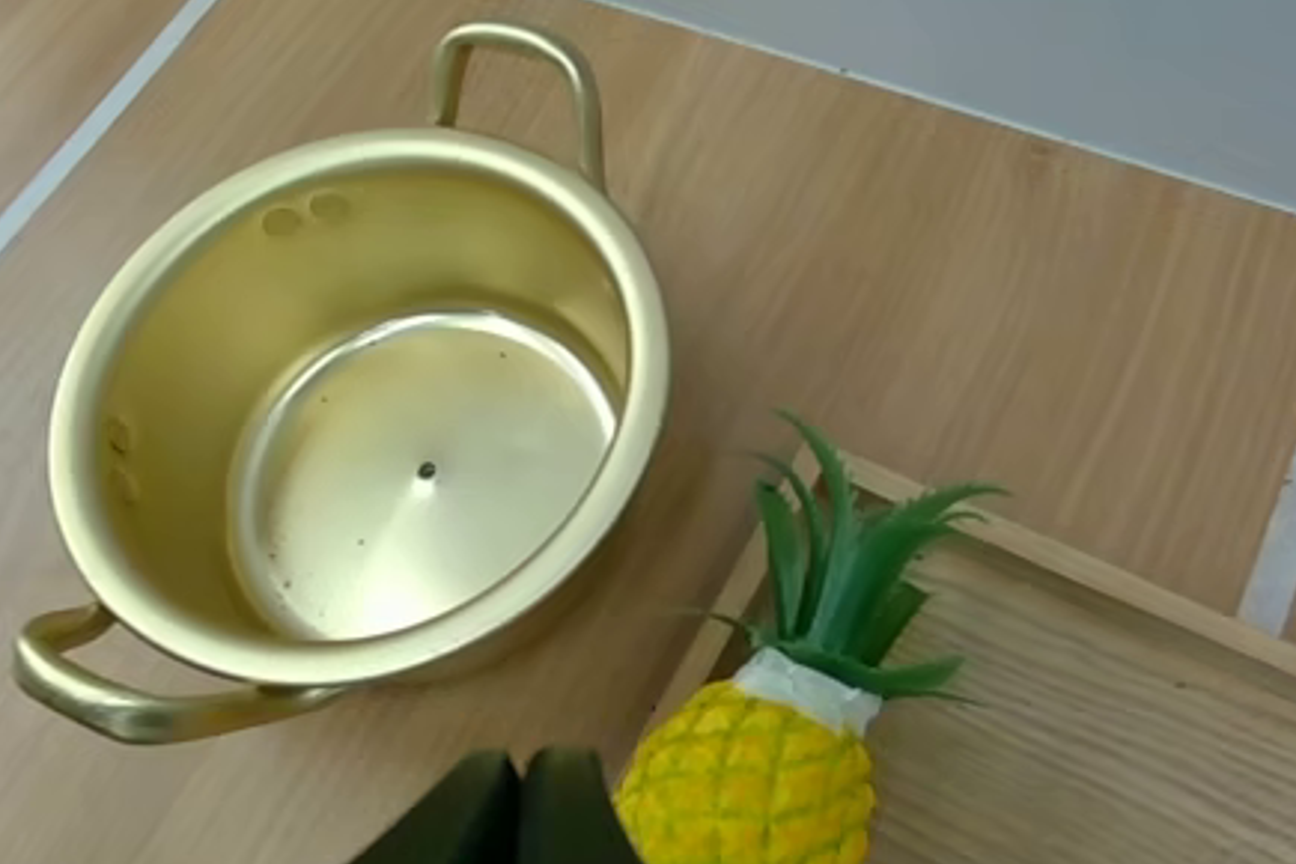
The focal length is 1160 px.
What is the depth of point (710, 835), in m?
0.242
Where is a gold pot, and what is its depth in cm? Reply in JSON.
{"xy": [361, 400], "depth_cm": 37.5}
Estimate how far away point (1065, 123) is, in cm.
38.4
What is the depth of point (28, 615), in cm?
36.2
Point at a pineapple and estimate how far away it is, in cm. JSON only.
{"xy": [746, 799], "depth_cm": 24.4}
